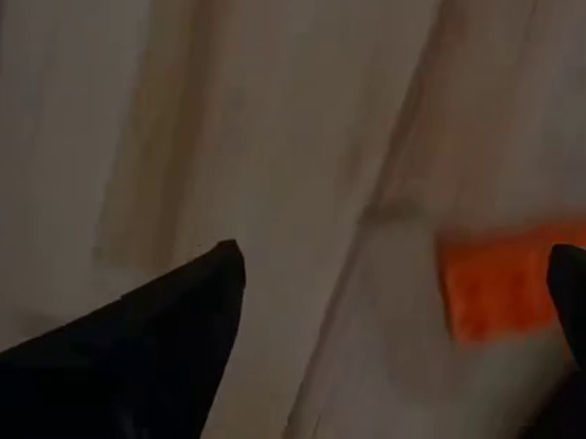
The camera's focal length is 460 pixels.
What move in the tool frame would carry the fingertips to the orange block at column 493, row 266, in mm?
Right by 38 millimetres; down by 30 millimetres; forward by 52 millimetres
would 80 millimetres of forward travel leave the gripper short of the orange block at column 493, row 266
No
